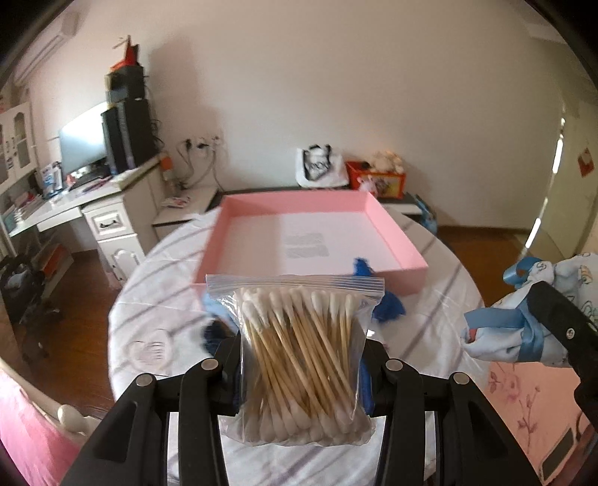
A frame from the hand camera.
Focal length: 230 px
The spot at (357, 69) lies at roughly 108.4 cm from the camera.
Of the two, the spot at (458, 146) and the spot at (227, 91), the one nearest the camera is the spot at (227, 91).
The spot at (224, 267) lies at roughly 33.9 cm from the camera.
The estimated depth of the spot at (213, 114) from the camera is 118.8 cm.
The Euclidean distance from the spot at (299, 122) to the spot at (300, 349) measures 152.8 cm.
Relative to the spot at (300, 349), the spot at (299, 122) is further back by 121.4 cm.
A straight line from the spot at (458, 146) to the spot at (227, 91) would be 179.9 cm long.
